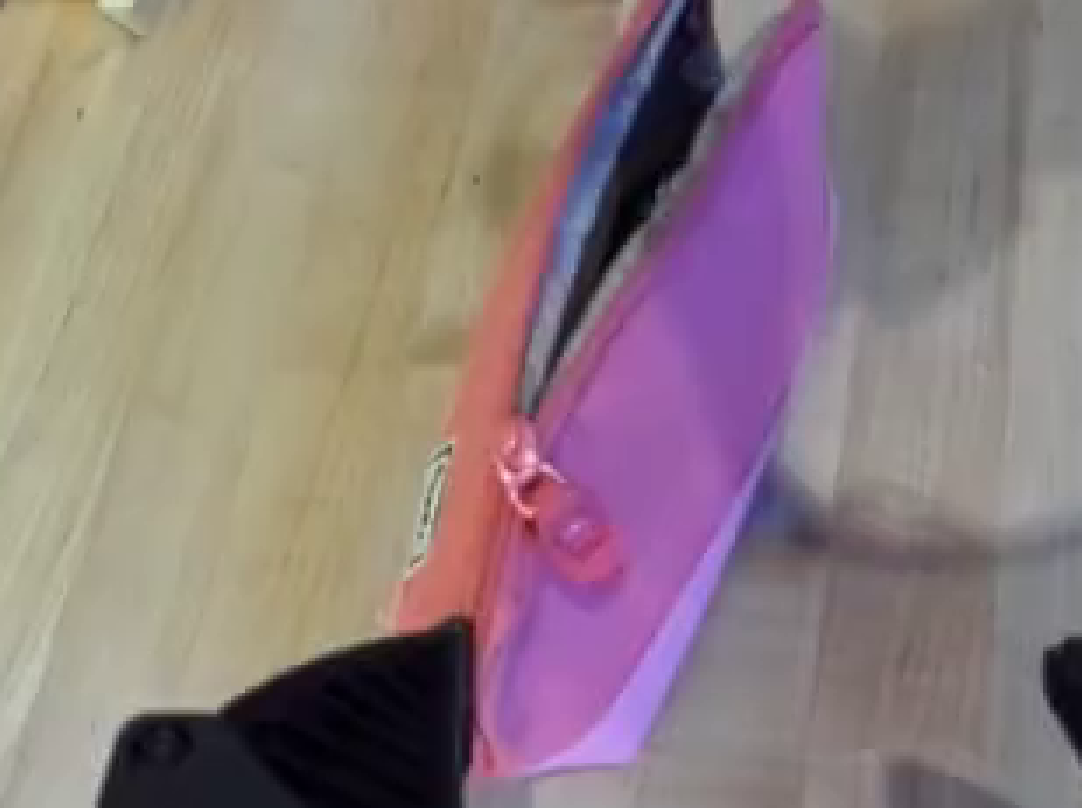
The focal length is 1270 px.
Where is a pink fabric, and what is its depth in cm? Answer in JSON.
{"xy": [660, 428], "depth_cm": 31.9}
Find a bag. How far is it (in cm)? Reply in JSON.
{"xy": [667, 281], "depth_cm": 30.5}
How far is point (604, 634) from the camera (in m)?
0.323
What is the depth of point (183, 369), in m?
0.425
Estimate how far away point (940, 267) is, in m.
0.394
